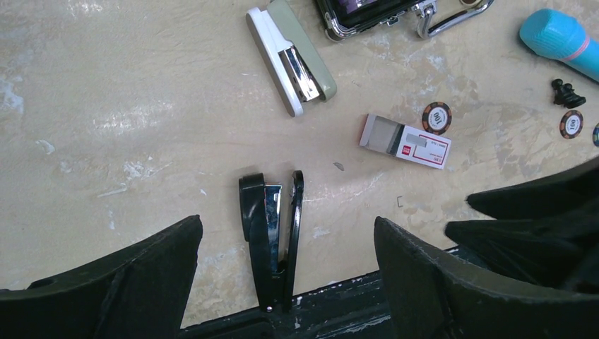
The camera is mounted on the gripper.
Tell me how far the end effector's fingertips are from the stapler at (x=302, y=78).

18.0 cm

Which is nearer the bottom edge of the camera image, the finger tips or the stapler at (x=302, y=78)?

the finger tips

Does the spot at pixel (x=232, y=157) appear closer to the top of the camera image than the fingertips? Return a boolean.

true

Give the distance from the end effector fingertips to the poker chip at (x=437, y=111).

28.5 cm

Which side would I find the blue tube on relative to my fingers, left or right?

right

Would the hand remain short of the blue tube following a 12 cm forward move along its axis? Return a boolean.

true

